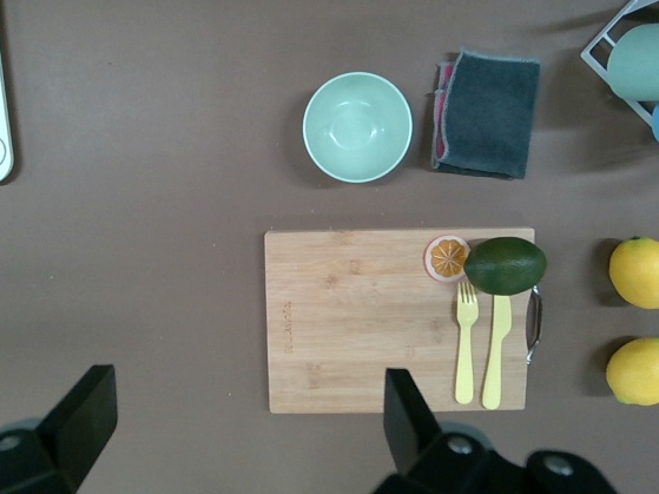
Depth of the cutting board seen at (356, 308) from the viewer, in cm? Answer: 57.1
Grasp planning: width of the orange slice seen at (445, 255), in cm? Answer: 4.9
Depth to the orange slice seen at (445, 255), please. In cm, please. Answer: 55.3
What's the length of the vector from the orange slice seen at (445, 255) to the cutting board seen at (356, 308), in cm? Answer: 12.6
